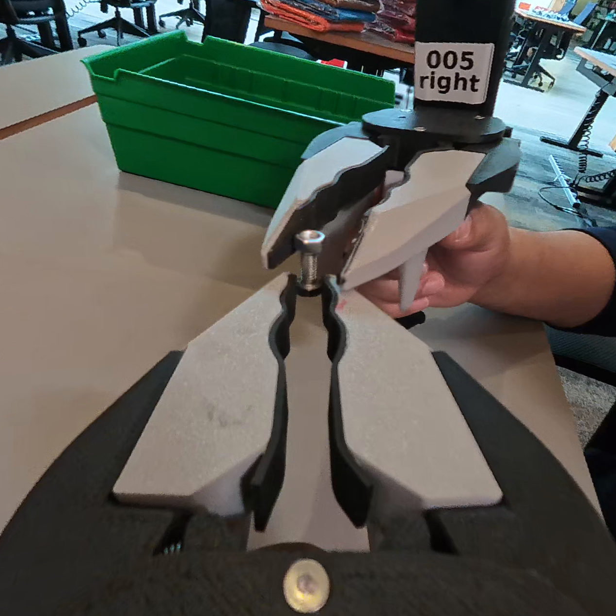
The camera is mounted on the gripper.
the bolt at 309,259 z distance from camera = 12.9cm
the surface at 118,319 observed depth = 27.3cm
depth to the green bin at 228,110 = 34.6cm
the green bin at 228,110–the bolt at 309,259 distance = 27.7cm
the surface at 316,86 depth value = 50.5cm
